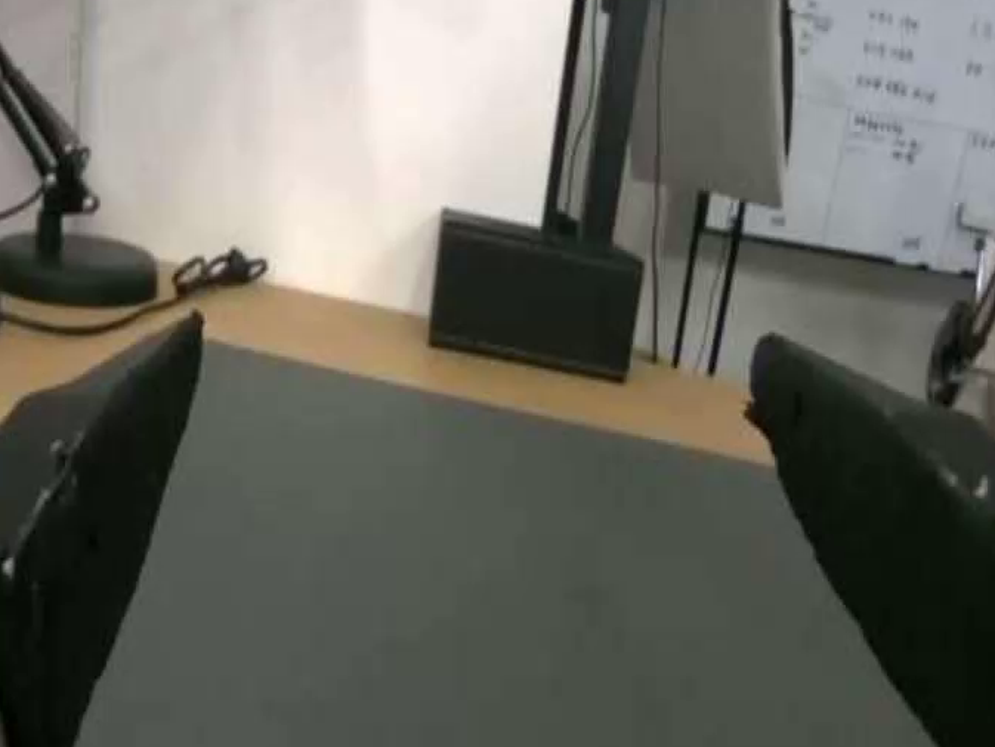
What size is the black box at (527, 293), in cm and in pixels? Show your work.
Physical span ≈ 19.4 cm
Endpoints: (436, 276), (635, 314)
Apparent span = sqrt((635 - 436)^2 + (314 - 276)^2) = 203 px
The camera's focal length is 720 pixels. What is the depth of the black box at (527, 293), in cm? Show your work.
Distance from the camera = focal length * physical span / apparent span = 720 * 19.4 / 203 = 68.8 cm
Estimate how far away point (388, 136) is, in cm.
80.5
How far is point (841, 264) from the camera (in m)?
2.970
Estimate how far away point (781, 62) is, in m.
1.645
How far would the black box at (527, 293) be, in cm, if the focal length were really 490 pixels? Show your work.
Distance from the camera = focal length * physical span / apparent span = 490 * 19.4 / 203 = 46.8 cm
